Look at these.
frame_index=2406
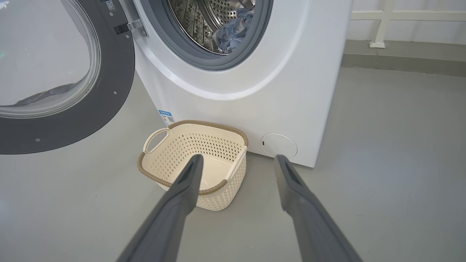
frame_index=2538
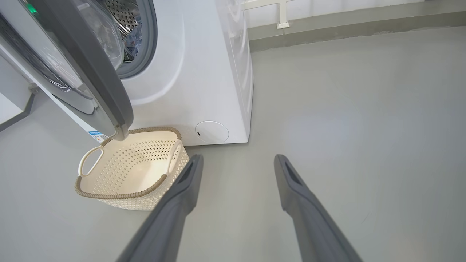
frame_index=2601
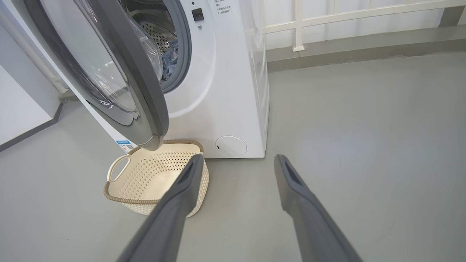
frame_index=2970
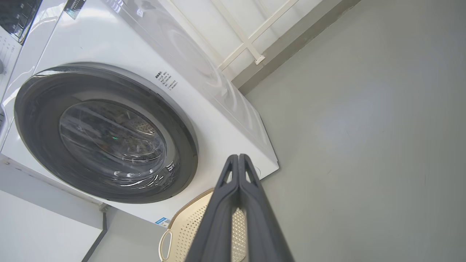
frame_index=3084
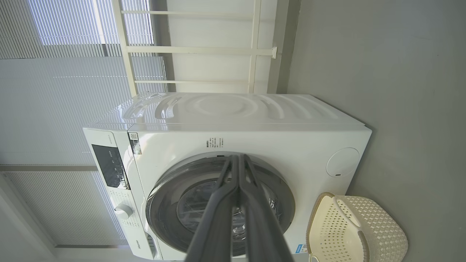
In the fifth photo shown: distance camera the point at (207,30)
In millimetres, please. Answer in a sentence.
The distance between the lens and the point at (207,30) is 1058 millimetres.
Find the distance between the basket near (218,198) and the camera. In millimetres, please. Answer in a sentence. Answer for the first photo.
Along the camera's viewing axis, the basket near (218,198) is 413 millimetres out.
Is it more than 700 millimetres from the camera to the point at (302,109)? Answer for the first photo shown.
no
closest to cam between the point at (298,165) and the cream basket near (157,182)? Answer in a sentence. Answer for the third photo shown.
Looking at the point at (298,165) and the cream basket near (157,182), what sits nearer the lens is the point at (298,165).
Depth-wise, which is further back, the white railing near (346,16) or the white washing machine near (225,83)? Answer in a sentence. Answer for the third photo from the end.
Of the pair the white railing near (346,16) and the white washing machine near (225,83), the one farther out is the white railing.
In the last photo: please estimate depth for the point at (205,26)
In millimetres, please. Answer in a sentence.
The point at (205,26) lies at roughly 1053 millimetres from the camera.
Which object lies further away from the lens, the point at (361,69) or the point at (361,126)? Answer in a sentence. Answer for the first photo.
Between the point at (361,69) and the point at (361,126), the greater distance from the camera belongs to the point at (361,69).
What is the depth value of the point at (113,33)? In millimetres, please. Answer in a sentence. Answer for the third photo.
By my estimate, the point at (113,33) is 200 millimetres from the camera.
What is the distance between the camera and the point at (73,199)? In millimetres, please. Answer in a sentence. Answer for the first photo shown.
The distance from the camera to the point at (73,199) is 594 millimetres.
